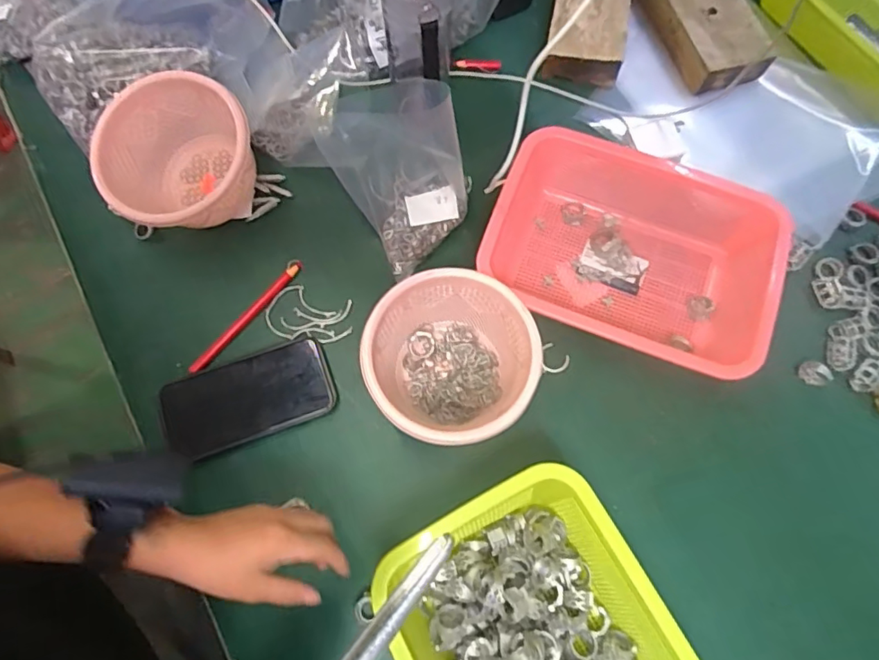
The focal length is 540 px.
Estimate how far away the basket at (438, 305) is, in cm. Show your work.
Edge pixels: (358, 356), (542, 356)
Real size across the view: about 16.9 cm
Size in pixels = 542 - 358 = 184 px
Distance = focal length * real size / size in pixels = 540 * 16.9 / 184 = 49.6 cm
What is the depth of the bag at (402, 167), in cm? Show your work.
Edge pixels: (343, 95), (434, 249)
Real size across the view: about 17.1 cm
Size in pixels = sqrt((434 - 343)^2 + (249 - 95)^2) = 179 px
Distance = focal length * real size / size in pixels = 540 * 17.1 / 179 = 51.6 cm
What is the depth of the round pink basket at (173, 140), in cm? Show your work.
Edge pixels: (88, 151), (253, 151)
Real size across the view: about 16.8 cm
Size in pixels = 253 - 88 = 165 px
Distance = focal length * real size / size in pixels = 540 * 16.8 / 165 = 55.0 cm
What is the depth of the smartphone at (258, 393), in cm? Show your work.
Edge pixels: (163, 429), (330, 370)
Real size across the view: about 16.9 cm
Size in pixels = sqrt((330 - 163)^2 + (429 - 370)^2) = 177 px
Distance = focal length * real size / size in pixels = 540 * 16.9 / 177 = 51.6 cm
